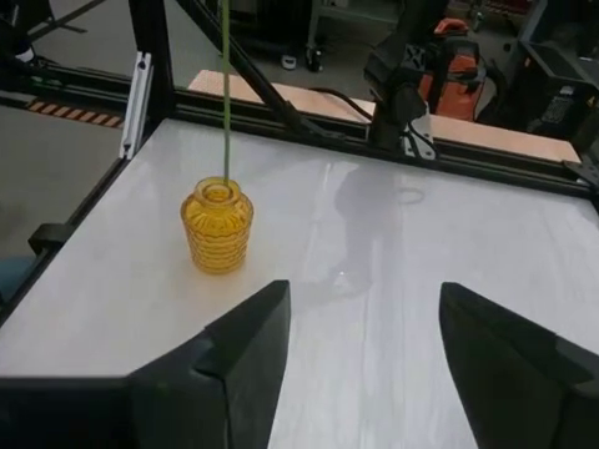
**Question:** The spot at pixel [478, 391] and the spot at pixel [567, 238]: which is further from the camera? Format: JSON
**Answer:** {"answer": "spot at pixel [567, 238]"}

**Question:** I'd like to know the distance between the spot at pixel [567, 238] and the spot at pixel [478, 391]. Use centimetres. Format: JSON
**Answer:** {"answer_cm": 60.2}

**Question:** Which is nearer in depth, the spot at pixel [386, 238] or the spot at pixel [462, 91]? Format: JSON
**Answer:** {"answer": "spot at pixel [386, 238]"}

**Question:** Would you say the spot at pixel [506, 298] is behind the spot at pixel [592, 188], depth-wise, from the camera's view? Format: JSON
**Answer:** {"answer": false}

